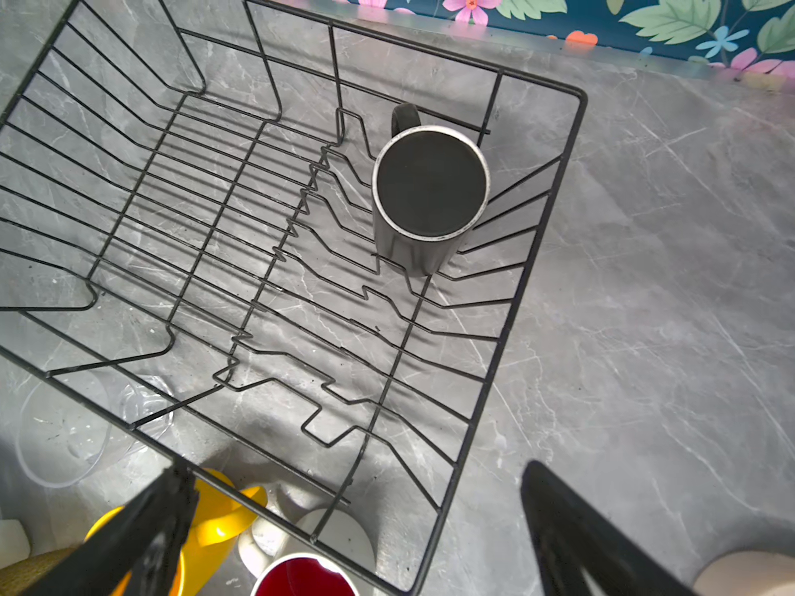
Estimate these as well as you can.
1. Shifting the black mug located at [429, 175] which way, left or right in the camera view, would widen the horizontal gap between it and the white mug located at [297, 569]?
right
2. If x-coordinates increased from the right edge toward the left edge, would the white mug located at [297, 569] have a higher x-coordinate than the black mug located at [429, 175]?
yes
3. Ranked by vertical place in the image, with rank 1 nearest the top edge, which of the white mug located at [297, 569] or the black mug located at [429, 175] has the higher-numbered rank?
the white mug
